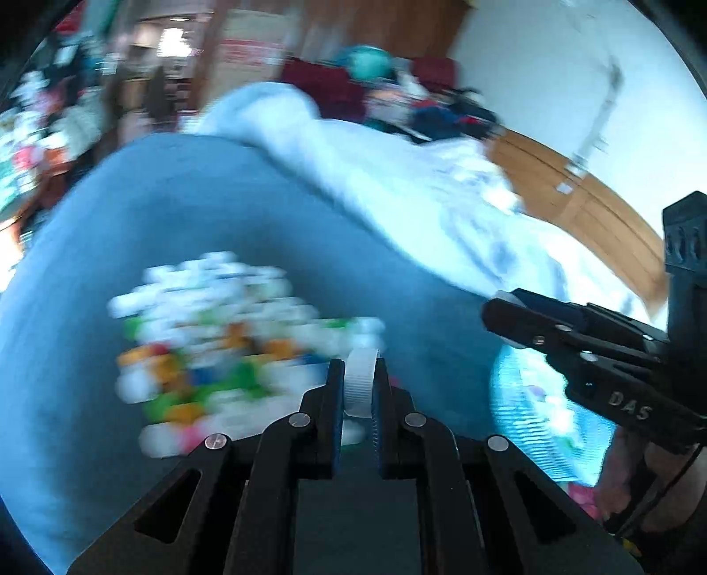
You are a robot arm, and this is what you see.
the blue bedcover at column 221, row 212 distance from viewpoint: 49.5 cm
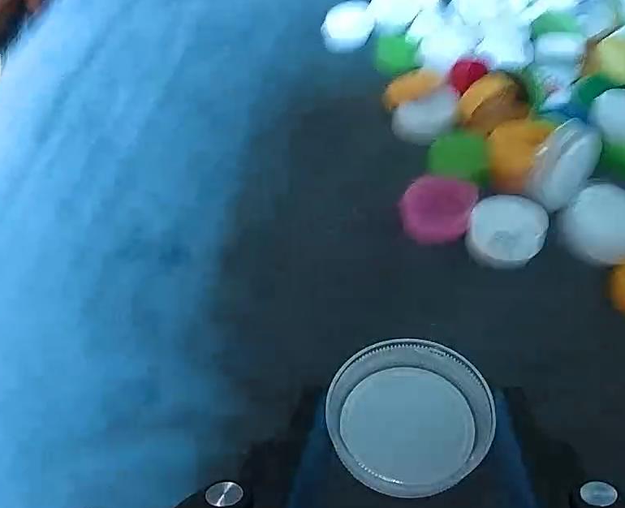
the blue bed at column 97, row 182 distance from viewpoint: 25.3 cm
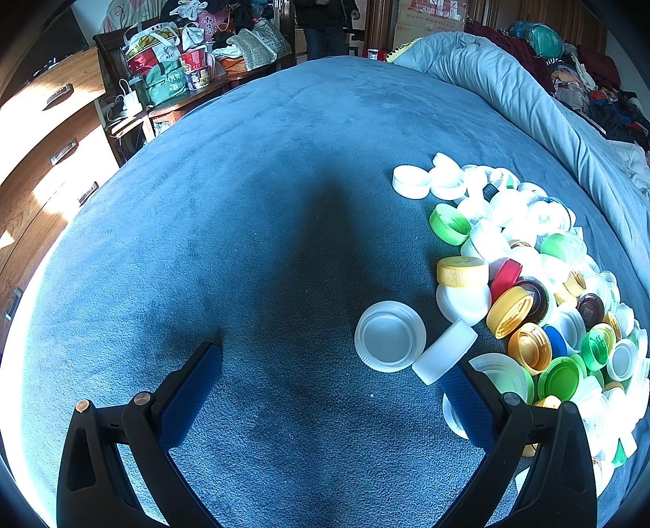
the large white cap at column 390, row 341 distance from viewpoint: 11.1 cm
